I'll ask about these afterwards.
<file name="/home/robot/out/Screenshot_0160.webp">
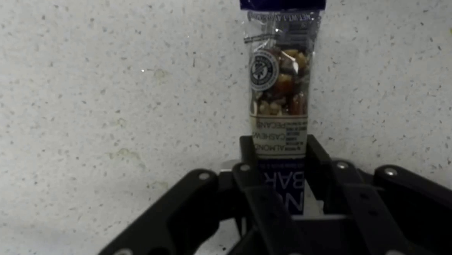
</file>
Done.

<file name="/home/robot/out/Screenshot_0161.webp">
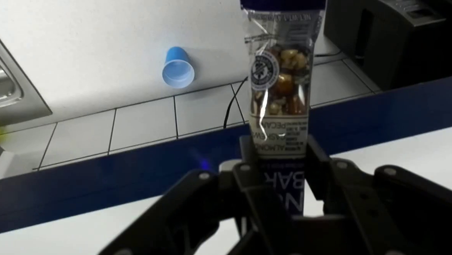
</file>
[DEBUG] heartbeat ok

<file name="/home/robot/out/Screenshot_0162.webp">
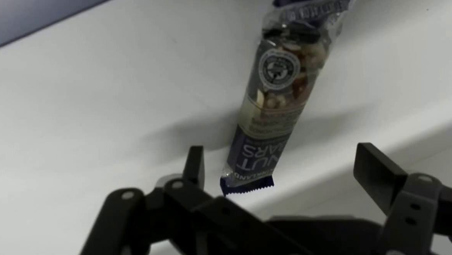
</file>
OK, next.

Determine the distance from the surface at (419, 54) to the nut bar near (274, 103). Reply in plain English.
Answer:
As the crow flies, the surface at (419, 54) to the nut bar near (274, 103) is 0.11 m.
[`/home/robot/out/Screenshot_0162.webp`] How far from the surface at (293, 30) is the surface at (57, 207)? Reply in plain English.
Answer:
The direct distance between the surface at (57, 207) and the surface at (293, 30) works out to 0.18 m.
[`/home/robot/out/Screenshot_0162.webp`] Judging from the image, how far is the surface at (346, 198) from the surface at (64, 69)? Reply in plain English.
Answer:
Going straight from the surface at (346, 198) to the surface at (64, 69) covers 0.32 m.
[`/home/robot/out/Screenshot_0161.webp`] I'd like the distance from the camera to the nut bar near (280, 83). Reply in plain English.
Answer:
In camera coordinates, the nut bar near (280, 83) has a depth of 0.14 m.
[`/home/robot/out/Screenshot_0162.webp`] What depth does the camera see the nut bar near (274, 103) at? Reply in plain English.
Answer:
Seen from the camera, the nut bar near (274, 103) lies at a depth of 0.14 m.
